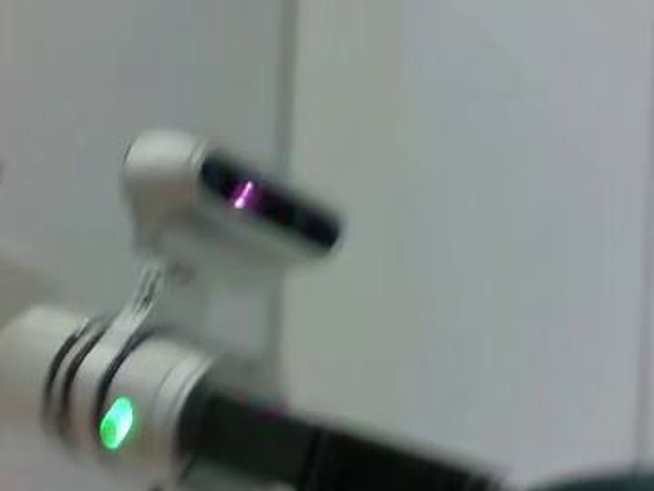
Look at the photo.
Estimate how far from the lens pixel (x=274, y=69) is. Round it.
152 centimeters, roughly.

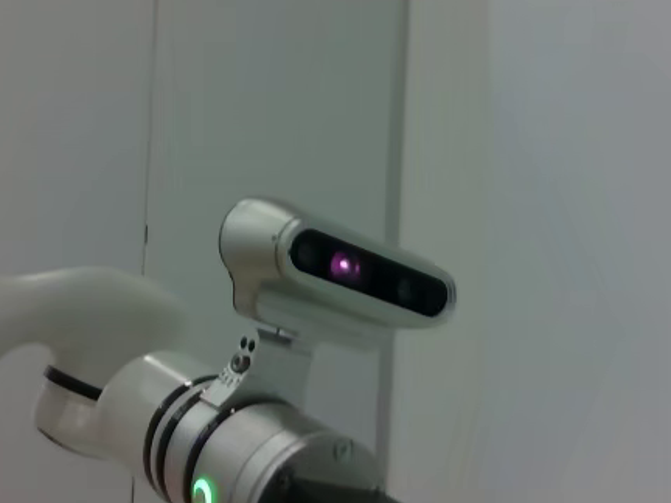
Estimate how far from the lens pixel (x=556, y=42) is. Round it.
87 centimeters, roughly.

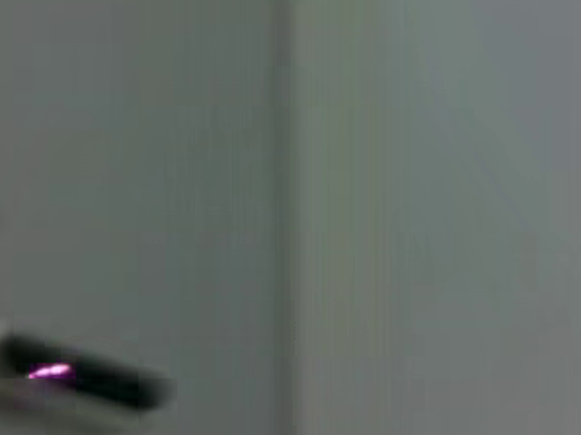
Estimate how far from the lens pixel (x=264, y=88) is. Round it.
154 centimeters, roughly.

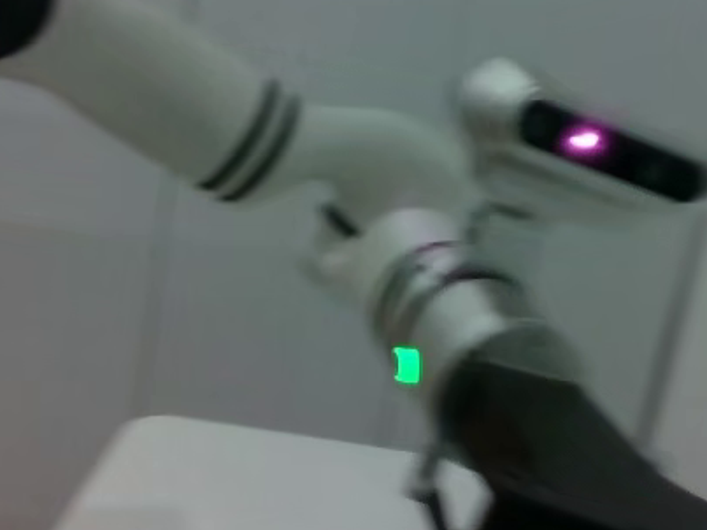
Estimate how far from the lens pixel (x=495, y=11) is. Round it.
143 centimeters, roughly.

